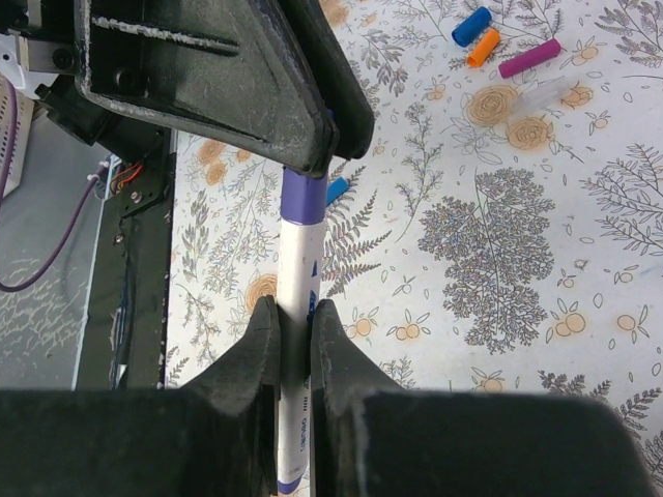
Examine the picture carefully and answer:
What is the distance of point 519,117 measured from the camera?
1.120ft

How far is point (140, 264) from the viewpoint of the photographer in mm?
482

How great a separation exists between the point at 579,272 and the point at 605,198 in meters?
0.052

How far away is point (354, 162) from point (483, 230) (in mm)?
133

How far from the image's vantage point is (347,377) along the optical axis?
83 mm

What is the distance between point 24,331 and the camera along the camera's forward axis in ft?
1.752

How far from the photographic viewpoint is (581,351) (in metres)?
0.260

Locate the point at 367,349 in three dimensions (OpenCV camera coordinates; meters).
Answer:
(0.025, 0.072, 0.320)

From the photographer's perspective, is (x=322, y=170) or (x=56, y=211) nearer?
(x=322, y=170)

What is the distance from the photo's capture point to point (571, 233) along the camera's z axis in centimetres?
29.0

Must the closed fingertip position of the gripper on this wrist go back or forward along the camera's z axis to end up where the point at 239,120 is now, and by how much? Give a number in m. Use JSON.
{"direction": "back", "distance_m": 0.031}

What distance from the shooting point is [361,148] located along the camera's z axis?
124 mm

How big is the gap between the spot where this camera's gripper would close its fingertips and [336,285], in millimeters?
206

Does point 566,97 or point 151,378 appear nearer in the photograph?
point 566,97

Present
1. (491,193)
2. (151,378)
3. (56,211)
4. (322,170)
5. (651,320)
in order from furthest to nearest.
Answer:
1. (56,211)
2. (151,378)
3. (491,193)
4. (651,320)
5. (322,170)

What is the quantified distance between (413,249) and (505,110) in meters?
0.128

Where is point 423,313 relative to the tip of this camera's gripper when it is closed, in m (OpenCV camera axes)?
(0.074, 0.024, 0.164)

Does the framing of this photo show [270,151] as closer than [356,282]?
Yes

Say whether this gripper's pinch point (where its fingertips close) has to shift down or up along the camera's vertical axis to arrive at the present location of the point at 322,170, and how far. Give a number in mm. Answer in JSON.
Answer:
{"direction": "up", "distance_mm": 39}

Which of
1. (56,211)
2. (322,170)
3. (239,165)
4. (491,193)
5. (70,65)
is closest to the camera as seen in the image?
(322,170)

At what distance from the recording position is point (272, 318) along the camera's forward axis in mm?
120

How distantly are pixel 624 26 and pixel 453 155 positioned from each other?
0.145 m

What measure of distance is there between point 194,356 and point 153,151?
0.946ft

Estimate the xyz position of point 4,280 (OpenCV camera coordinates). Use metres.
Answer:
(-0.479, 0.046, 0.618)

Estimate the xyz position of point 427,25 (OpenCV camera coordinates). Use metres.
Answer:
(0.089, -0.209, 0.428)

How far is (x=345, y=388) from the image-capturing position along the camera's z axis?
0.076 m

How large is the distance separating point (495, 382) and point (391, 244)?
123 mm
